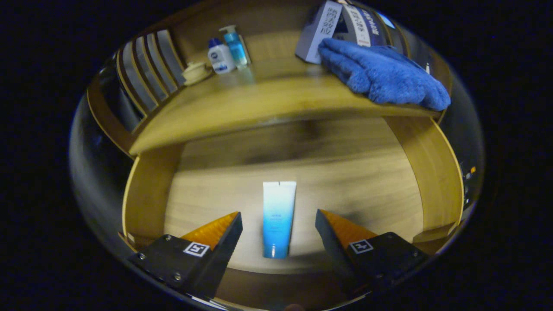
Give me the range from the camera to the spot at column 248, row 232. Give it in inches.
7.0 inches
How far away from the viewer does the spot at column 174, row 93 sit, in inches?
10.2 inches
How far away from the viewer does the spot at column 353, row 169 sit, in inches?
8.2 inches
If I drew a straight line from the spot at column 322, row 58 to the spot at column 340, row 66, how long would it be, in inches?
4.1 inches
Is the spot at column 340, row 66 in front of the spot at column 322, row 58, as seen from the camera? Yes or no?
yes
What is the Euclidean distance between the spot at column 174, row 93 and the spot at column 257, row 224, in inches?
16.4 inches
